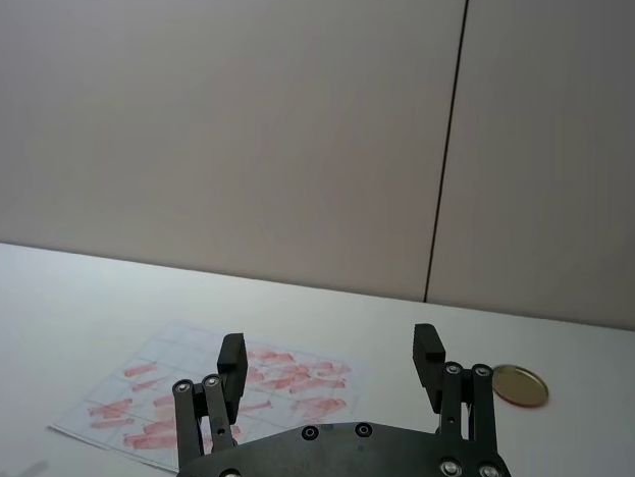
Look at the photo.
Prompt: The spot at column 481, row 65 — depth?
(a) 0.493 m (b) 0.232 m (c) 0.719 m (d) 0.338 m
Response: (a) 0.493 m

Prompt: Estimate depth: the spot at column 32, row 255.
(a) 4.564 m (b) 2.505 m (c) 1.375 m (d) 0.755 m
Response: (d) 0.755 m

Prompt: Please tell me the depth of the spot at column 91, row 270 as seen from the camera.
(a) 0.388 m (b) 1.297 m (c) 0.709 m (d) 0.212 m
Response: (c) 0.709 m

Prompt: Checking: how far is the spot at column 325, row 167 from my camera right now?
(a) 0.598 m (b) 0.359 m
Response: (a) 0.598 m

